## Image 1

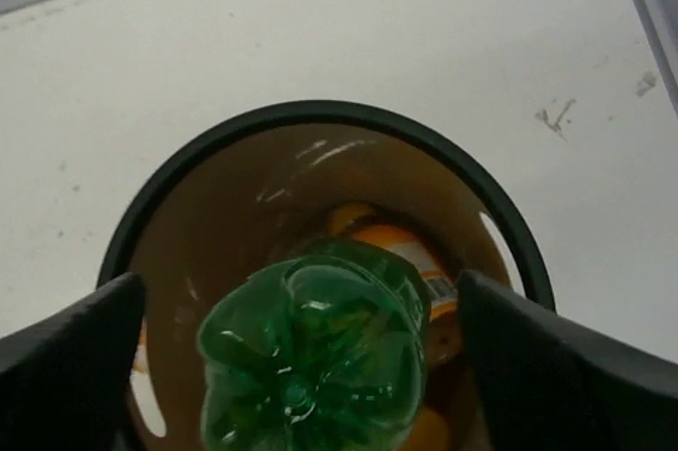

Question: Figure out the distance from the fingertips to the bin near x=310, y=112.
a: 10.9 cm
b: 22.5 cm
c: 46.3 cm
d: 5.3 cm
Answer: a

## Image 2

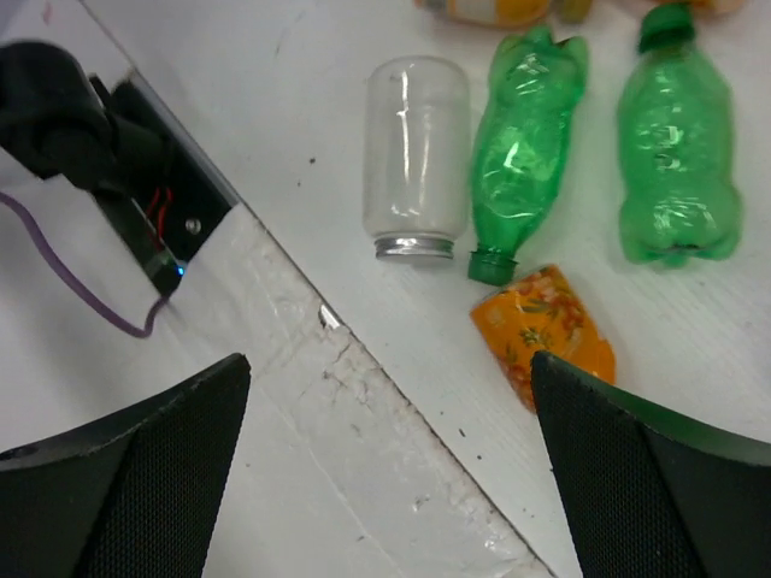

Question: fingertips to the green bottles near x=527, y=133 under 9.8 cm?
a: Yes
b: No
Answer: b

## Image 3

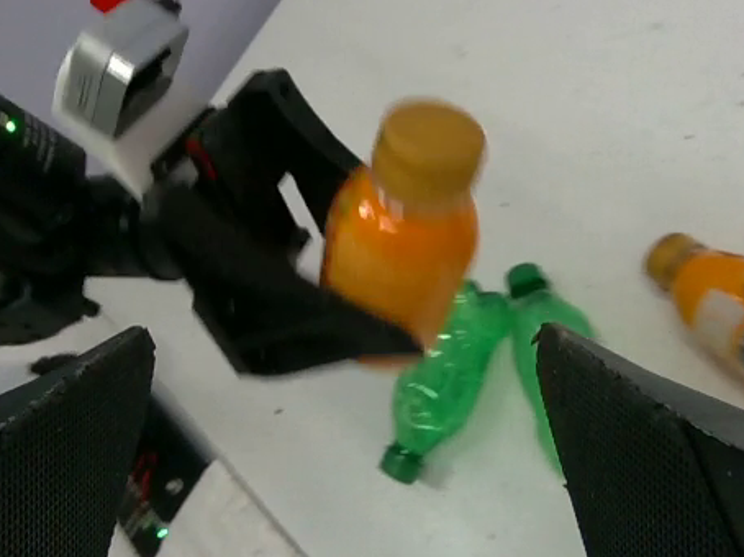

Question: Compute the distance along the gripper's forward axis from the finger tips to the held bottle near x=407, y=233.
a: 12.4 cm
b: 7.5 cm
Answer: b

